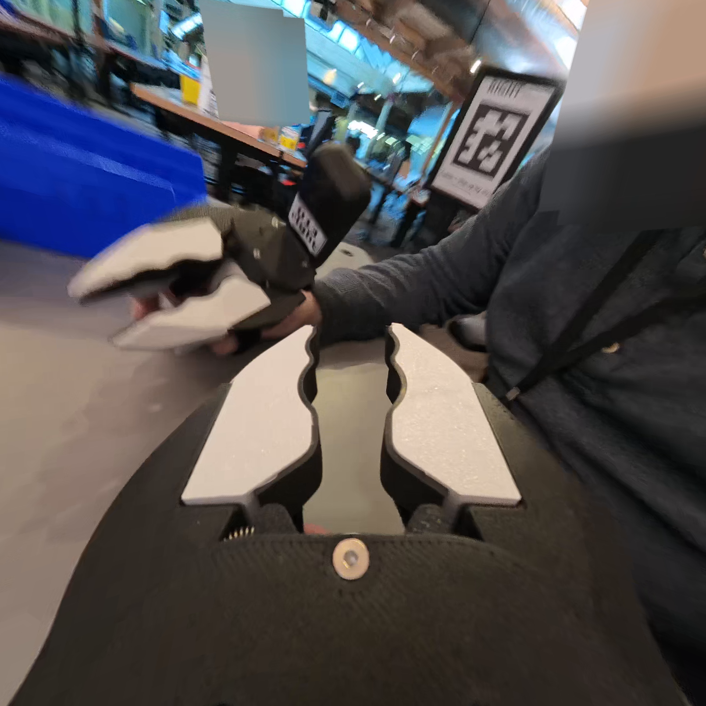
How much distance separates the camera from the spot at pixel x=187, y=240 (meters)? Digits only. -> 0.188
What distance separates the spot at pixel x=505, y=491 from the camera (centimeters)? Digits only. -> 6.3
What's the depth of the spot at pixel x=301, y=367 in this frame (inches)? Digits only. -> 3.9
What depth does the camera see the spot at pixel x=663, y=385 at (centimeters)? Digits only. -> 22.1
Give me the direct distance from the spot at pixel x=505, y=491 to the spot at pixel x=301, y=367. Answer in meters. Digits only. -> 0.066
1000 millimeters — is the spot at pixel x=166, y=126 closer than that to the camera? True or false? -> false
